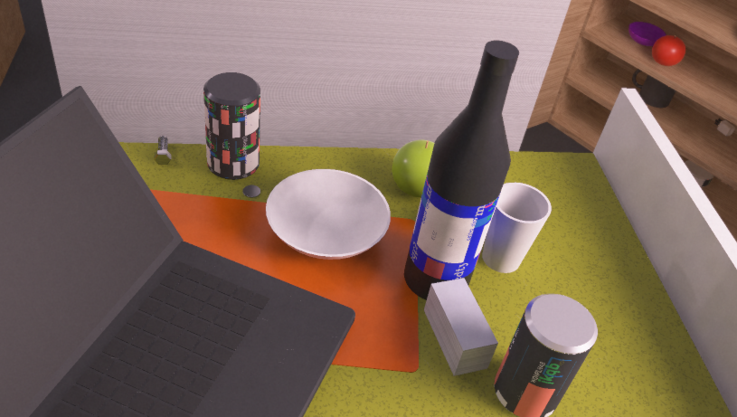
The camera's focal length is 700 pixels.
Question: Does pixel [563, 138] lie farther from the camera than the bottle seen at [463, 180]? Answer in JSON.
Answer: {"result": true}

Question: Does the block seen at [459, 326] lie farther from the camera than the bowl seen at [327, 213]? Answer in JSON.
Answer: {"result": false}

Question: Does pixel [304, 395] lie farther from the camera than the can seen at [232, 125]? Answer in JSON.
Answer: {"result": false}

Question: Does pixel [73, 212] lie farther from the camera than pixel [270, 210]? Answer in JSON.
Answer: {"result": false}

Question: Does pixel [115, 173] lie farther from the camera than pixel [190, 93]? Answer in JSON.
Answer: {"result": false}

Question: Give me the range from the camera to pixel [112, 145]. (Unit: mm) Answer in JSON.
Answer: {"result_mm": 713}

